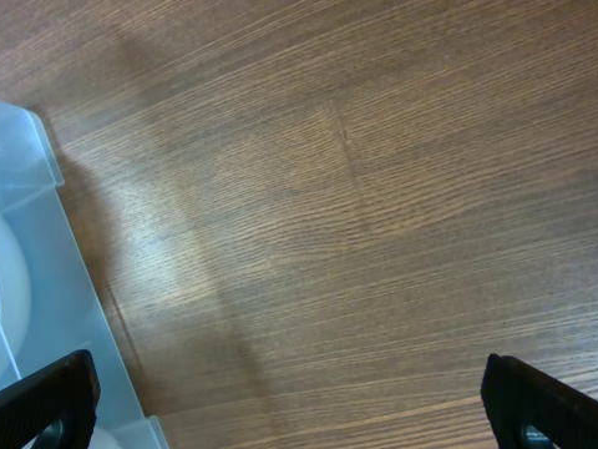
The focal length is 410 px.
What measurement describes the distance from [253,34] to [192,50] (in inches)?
1.89

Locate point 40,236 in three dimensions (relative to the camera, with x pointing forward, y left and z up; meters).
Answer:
(0.294, 0.189, -0.009)

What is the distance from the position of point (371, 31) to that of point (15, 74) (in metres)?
0.291

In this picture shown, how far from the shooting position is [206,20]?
29.2cm

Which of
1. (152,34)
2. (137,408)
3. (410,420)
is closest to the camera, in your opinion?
(410,420)

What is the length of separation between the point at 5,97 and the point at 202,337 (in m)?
0.259

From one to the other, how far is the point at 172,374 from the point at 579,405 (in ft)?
1.005

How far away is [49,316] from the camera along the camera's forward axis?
28.1 cm

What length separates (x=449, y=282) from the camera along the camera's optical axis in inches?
10.54

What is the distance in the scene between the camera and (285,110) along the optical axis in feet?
0.932

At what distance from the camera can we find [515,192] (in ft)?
0.835

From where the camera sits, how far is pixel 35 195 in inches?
11.86

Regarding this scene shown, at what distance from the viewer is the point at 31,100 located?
331 millimetres

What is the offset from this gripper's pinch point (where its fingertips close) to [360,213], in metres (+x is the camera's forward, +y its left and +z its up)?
(0.183, -0.042, 0.042)

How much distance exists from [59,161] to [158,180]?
92mm

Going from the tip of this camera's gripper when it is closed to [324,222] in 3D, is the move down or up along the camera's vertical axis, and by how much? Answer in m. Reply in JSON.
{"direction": "up", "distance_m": 0.036}

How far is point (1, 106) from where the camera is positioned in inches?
11.56

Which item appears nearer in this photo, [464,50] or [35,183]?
[464,50]

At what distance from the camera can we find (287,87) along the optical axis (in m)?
0.283

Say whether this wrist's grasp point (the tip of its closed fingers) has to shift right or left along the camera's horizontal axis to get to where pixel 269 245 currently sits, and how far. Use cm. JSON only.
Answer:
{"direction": "left", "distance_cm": 2.1}

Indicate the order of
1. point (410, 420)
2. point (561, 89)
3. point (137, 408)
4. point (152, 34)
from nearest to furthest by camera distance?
point (561, 89) < point (410, 420) < point (152, 34) < point (137, 408)

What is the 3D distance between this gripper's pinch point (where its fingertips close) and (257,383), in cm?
22.8

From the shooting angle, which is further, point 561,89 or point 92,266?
point 92,266

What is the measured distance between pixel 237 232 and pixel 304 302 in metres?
0.071

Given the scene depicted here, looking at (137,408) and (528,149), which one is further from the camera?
(137,408)

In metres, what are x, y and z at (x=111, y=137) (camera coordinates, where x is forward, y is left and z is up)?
(0.317, 0.147, 0.068)

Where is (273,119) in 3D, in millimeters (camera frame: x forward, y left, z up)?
(287, 18, 75)
